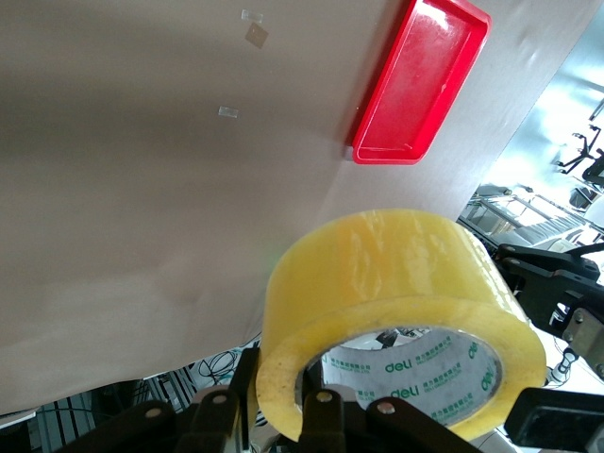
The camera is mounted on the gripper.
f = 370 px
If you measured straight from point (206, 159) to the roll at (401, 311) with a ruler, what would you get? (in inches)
20.4
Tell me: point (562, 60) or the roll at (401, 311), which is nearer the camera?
roll at (401, 311)
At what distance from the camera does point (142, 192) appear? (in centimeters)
54.2
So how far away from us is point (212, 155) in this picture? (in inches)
22.8
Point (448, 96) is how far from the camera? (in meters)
0.847
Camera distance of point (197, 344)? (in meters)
0.879
